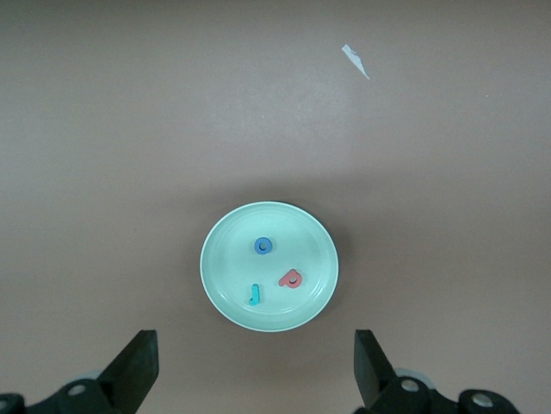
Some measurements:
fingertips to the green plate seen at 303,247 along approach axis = 0.321 m
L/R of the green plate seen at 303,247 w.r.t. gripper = right
